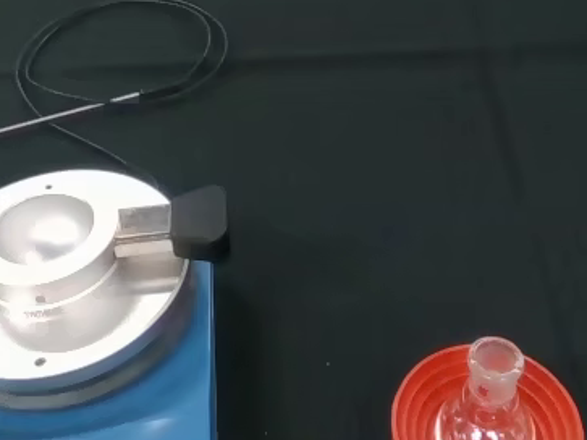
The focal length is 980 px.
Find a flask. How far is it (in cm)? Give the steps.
Pixel: (485, 429)
Opposite edges: (441, 413), (523, 408)
Size in the image = sqrt((523 - 441)^2 + (413 - 408)^2) = 82 px
Real size: about 4.1 cm
Distance = focal length * real size / size in the image = 980 * 4.1 / 82 = 49.0 cm
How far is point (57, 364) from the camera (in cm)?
48.0
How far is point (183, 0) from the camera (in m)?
0.871
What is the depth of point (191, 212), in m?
0.517
